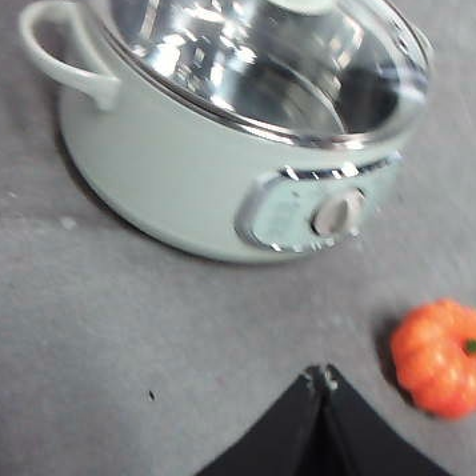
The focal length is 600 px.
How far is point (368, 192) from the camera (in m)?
0.40
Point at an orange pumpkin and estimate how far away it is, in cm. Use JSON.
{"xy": [451, 355], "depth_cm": 40.5}
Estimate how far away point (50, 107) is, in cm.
48.0
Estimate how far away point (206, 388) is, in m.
0.39
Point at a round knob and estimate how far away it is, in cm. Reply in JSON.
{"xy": [339, 212], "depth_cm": 39.2}
